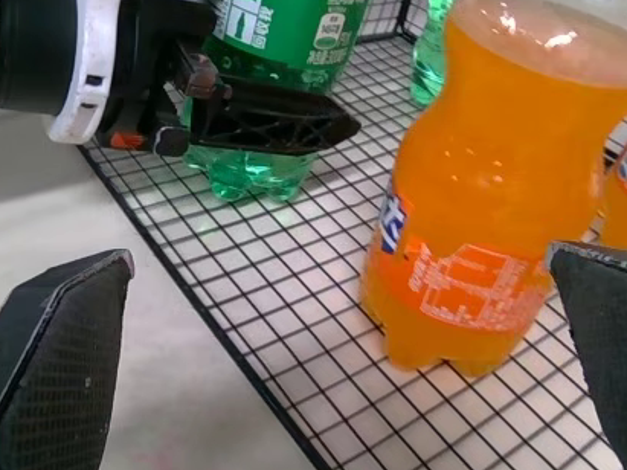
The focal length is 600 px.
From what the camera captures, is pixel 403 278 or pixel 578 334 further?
pixel 403 278

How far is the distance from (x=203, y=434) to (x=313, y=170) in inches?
6.52

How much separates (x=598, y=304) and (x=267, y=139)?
17.6cm

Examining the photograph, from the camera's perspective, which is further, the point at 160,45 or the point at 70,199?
the point at 70,199

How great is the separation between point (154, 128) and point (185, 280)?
61 millimetres

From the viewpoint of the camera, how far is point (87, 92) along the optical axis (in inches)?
7.08

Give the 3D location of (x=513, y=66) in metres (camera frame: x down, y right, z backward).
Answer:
(-0.043, 0.051, -0.160)

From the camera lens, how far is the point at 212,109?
0.715 feet

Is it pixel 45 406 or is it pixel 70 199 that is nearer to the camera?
pixel 45 406

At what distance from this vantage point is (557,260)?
0.10 meters

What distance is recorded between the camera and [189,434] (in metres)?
0.19

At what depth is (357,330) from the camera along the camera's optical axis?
0.24 meters

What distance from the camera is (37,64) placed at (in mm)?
171

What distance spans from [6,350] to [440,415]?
176 mm

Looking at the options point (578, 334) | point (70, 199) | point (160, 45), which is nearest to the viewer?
point (578, 334)

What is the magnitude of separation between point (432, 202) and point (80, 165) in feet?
0.56

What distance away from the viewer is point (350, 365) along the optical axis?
223 millimetres

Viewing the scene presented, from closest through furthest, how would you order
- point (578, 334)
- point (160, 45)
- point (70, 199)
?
1. point (578, 334)
2. point (160, 45)
3. point (70, 199)

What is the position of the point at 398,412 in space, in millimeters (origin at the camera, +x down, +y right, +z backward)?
(62, 29, -212)

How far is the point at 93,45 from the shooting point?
0.566 ft

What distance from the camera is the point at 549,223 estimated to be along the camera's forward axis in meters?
0.19

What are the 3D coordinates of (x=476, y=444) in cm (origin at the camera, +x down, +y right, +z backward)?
(7.1, 5.5, -20.8)

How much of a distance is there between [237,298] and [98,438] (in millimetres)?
156
